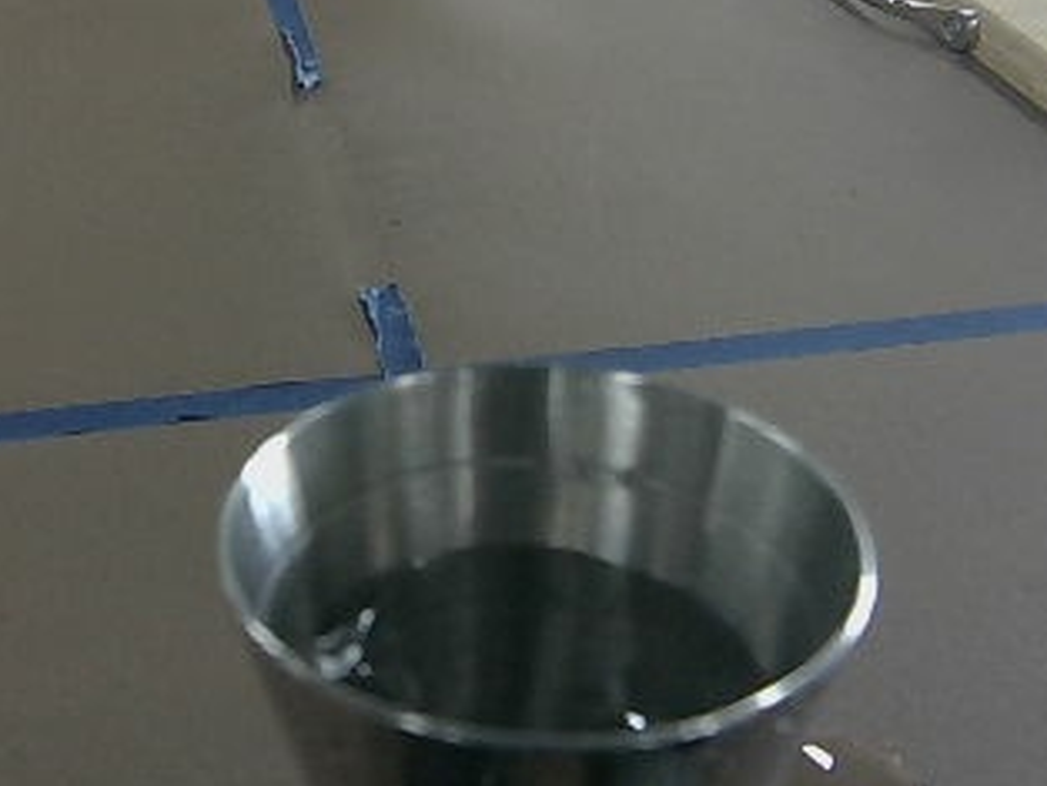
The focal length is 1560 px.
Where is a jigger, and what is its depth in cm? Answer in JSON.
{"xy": [546, 600], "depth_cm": 20.3}
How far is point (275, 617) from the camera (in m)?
0.19
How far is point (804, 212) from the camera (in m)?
0.41
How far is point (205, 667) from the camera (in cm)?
26.6
